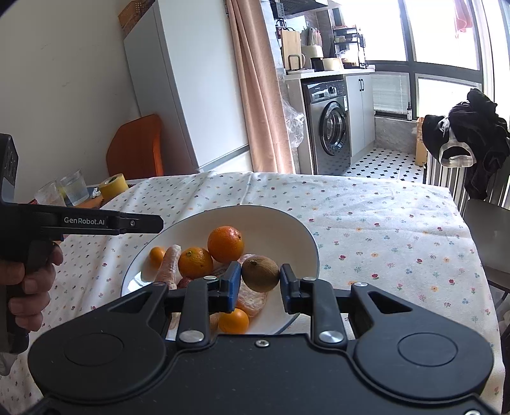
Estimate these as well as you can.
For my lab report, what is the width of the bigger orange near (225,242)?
About 4.1 cm across.

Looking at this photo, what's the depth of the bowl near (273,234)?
Maybe 27.1 cm.

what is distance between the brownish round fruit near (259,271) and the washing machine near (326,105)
Around 176.4 cm, point to point.

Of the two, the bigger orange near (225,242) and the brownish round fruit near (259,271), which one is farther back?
The farther one is the bigger orange.

